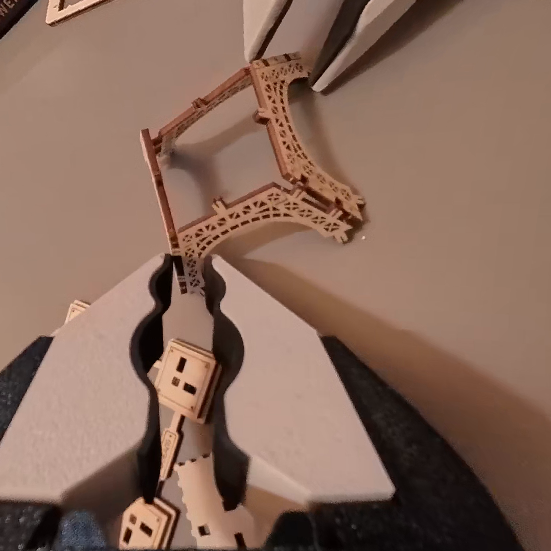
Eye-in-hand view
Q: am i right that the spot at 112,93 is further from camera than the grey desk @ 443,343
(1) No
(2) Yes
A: 2
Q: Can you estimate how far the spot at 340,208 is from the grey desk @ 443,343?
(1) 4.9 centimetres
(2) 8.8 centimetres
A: 1
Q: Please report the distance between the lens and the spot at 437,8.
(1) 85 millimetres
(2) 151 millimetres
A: 2
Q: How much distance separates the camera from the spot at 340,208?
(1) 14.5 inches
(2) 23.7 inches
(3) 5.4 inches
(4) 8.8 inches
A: 3
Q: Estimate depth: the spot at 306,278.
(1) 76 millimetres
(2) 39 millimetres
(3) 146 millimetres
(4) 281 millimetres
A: 3
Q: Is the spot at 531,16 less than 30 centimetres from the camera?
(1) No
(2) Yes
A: 2
